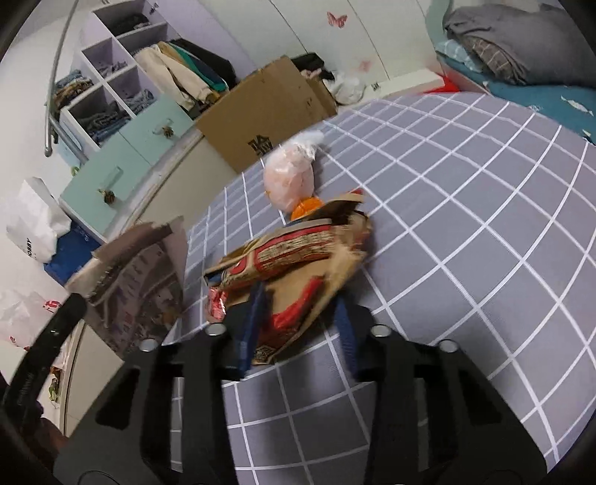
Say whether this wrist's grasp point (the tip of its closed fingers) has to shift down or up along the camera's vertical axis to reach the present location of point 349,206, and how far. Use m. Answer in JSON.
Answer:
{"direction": "up", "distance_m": 0.051}

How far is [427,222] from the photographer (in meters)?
0.13

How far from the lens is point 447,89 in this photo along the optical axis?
0.81 metres

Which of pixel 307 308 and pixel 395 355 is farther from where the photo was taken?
pixel 307 308

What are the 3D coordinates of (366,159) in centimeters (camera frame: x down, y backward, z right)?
(-6.9, -20.8, 6.5)

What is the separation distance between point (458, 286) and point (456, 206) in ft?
0.18

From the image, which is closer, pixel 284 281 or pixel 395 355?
pixel 395 355

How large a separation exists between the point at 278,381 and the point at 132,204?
902 mm

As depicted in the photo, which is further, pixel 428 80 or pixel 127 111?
pixel 428 80

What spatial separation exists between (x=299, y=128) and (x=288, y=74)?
0.26 metres

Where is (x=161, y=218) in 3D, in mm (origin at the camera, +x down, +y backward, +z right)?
(-49, -737, -507)

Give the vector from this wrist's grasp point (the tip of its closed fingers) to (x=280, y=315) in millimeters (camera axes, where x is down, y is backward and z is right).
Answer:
(4, 25, -10)

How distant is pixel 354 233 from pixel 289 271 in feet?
0.13

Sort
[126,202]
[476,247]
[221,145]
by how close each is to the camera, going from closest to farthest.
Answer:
[476,247] → [126,202] → [221,145]

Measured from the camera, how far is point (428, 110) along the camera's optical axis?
199 millimetres

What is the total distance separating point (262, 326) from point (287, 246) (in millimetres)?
43

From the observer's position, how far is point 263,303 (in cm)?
10.7

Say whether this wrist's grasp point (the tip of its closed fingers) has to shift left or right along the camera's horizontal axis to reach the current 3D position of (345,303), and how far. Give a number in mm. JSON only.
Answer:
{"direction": "right", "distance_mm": 20}

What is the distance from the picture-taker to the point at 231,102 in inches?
30.78

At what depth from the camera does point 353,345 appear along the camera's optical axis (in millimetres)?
74

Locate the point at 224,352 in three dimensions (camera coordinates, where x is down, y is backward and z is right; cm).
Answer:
(4.3, -7.0, -2.7)

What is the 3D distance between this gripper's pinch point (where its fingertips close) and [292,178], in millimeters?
96

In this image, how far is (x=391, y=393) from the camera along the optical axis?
4.9 centimetres

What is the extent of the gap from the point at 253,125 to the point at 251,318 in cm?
92.0

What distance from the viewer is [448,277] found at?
101 mm

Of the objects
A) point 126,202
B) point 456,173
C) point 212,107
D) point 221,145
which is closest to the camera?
point 456,173

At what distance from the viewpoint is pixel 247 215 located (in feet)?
0.89
